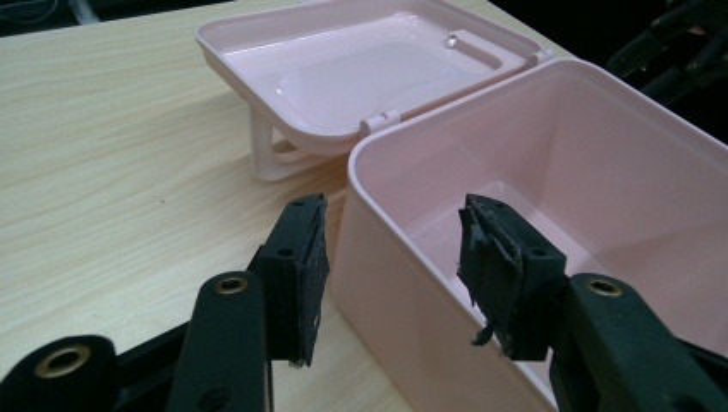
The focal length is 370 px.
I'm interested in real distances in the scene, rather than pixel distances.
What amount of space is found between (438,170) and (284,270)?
0.202m

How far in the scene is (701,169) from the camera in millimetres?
235

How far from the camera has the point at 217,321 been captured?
0.061 meters

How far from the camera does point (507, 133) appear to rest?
28.3cm

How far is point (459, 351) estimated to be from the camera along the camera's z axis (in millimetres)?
153

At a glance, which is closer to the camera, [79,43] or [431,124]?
[431,124]

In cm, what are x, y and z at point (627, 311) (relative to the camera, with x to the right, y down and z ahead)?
(4.5, 1.8, 6.3)

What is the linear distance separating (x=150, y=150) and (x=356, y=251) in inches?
8.67

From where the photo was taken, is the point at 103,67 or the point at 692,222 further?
the point at 103,67

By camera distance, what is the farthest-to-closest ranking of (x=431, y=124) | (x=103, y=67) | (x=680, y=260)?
(x=103, y=67) → (x=680, y=260) → (x=431, y=124)

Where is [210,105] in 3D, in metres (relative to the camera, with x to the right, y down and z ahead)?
(-0.146, -0.095, 0.353)

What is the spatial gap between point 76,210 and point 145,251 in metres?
0.063

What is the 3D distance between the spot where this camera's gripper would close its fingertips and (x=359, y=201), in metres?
0.054

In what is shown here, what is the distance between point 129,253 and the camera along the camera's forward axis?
0.252m

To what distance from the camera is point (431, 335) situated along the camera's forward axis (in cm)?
16.8

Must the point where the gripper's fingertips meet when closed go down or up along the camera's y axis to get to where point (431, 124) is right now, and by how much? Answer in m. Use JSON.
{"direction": "up", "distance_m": 0.053}

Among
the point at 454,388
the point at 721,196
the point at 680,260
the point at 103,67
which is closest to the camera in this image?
the point at 454,388

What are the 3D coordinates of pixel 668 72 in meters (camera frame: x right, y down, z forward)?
(0.237, -0.104, 0.288)

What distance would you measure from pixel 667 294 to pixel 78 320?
397mm

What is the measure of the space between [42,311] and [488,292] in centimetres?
26.2

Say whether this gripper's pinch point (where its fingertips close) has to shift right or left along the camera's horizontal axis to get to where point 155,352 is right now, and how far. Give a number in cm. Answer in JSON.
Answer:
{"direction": "left", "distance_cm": 4.7}

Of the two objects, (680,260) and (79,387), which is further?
(680,260)

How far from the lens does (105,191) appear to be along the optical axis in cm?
27.8

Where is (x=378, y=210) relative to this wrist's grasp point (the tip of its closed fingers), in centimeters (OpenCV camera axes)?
(-0.3, -0.6, 4.4)

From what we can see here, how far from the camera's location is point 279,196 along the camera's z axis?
11.91 inches

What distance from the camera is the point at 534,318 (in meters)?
0.079

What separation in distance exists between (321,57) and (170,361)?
0.260 meters
